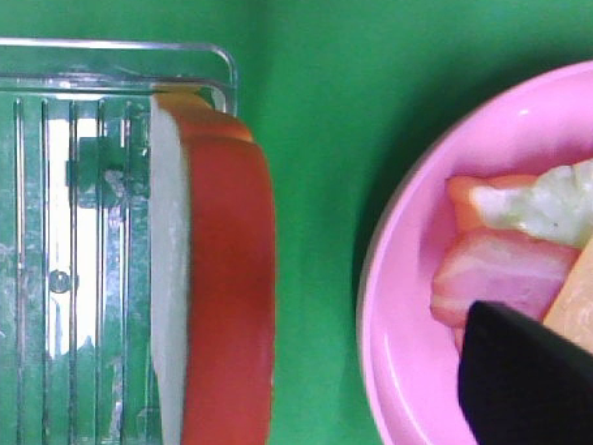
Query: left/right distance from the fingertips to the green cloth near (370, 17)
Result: right by 7.2 cm
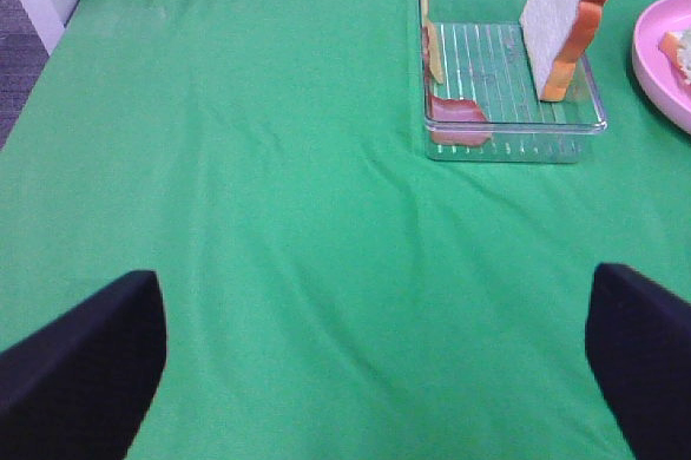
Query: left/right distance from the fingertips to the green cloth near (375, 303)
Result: right by 0.4 cm
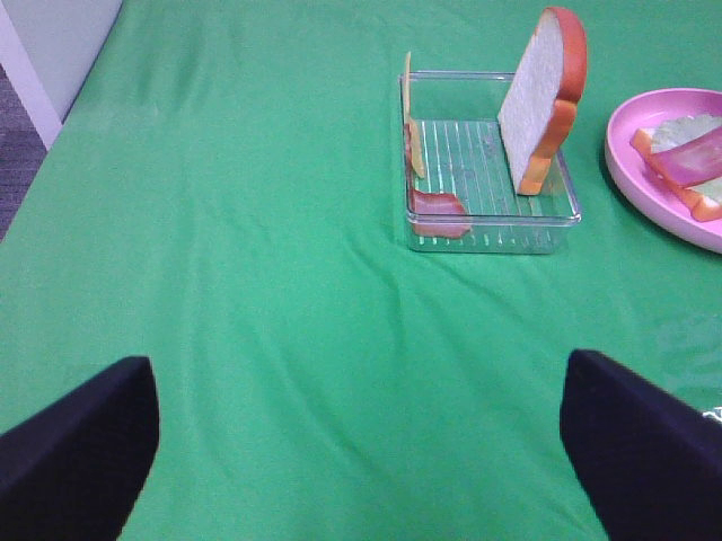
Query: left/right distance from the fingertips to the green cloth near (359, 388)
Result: right by 0.4 cm
